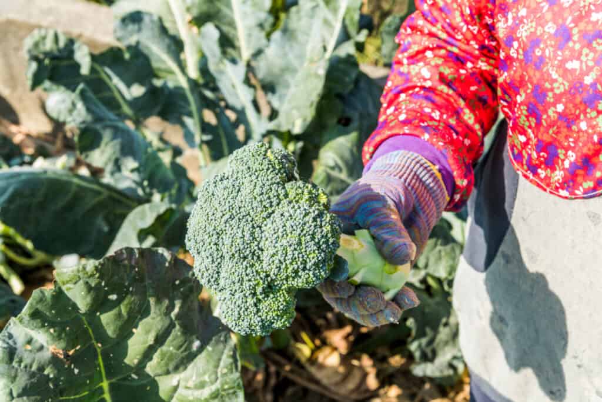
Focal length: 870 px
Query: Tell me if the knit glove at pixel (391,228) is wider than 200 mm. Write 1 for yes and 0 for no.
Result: 0
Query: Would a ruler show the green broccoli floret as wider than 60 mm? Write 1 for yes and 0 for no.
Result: 1
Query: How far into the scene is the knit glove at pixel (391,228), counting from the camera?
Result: The knit glove at pixel (391,228) appears at a camera distance of 720 mm.
